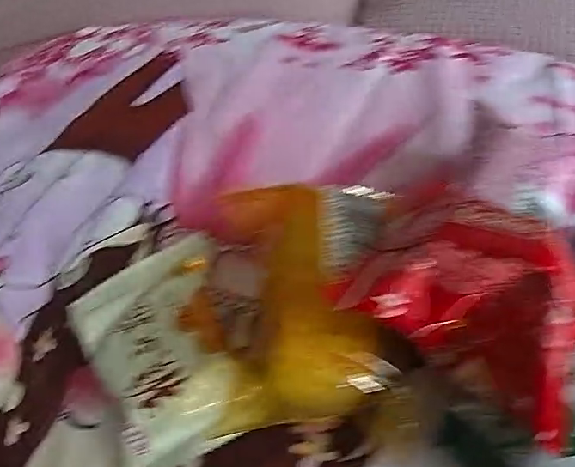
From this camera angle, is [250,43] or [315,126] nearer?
[315,126]

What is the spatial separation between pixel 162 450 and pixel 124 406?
0.88 inches

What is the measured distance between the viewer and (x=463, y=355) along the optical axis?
147 mm

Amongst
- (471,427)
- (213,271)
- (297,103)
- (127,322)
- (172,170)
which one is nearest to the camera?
(471,427)

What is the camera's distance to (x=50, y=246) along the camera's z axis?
0.808ft

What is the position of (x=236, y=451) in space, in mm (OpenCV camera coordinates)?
(-20, 75, 174)

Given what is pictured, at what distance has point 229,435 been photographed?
17.3cm

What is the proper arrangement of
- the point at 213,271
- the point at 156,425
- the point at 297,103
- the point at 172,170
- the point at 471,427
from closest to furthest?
the point at 471,427 < the point at 156,425 < the point at 213,271 < the point at 172,170 < the point at 297,103

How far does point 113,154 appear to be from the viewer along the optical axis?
281 millimetres

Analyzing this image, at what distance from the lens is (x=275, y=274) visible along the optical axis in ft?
0.561

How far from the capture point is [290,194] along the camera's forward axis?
0.182m

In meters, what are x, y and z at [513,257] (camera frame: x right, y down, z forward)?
(0.060, 0.005, 0.131)

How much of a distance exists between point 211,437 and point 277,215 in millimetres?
78

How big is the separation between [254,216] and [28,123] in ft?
0.766

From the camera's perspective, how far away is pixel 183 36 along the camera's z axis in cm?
37.6

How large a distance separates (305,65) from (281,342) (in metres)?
0.215

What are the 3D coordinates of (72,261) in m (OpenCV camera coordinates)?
(-0.103, 0.009, 0.239)

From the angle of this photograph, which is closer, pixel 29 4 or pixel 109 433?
pixel 109 433

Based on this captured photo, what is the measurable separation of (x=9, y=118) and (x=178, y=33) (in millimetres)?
138

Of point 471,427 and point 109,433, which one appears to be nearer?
point 471,427

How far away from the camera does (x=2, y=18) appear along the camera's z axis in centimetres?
58.8

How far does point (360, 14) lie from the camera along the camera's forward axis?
0.446 m

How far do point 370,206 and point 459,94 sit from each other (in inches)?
5.56
